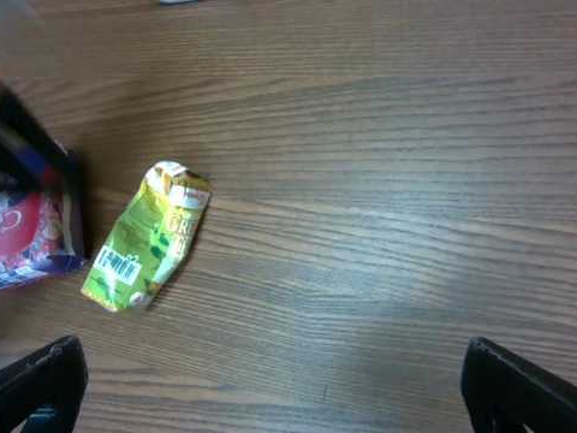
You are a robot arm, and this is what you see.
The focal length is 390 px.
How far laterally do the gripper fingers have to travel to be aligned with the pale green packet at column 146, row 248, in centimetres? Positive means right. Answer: -10.9
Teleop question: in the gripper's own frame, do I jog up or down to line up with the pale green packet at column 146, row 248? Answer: down
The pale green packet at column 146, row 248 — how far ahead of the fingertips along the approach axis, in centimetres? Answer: 22.0
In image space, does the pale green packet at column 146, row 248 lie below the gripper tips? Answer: no
